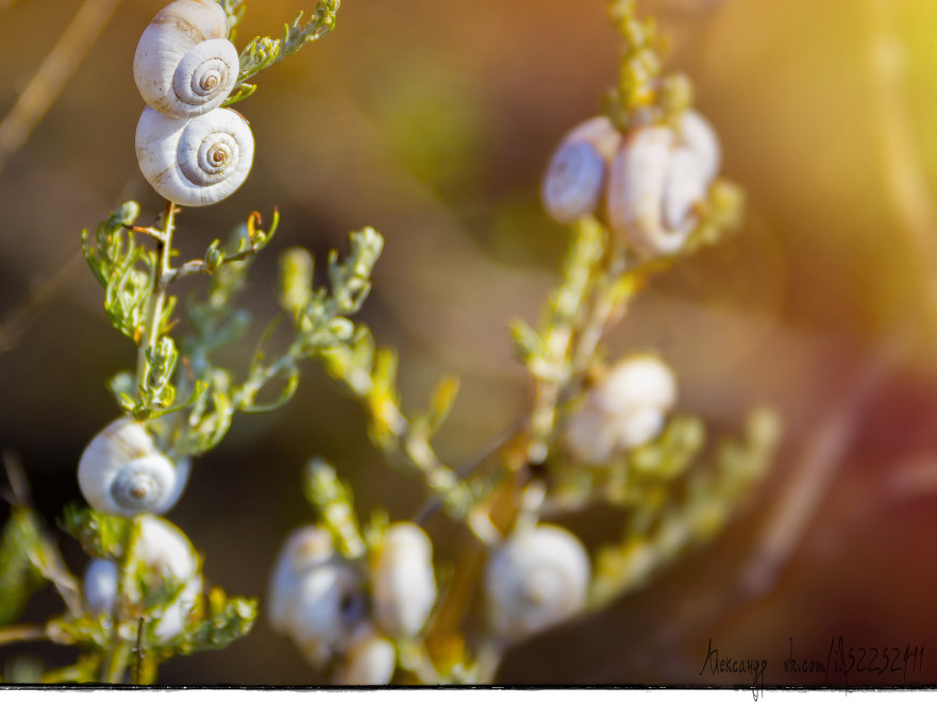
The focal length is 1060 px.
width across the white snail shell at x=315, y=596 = 1.2 centimetres
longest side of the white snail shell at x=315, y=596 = 1.7 centimetres
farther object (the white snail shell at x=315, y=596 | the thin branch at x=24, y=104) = the thin branch
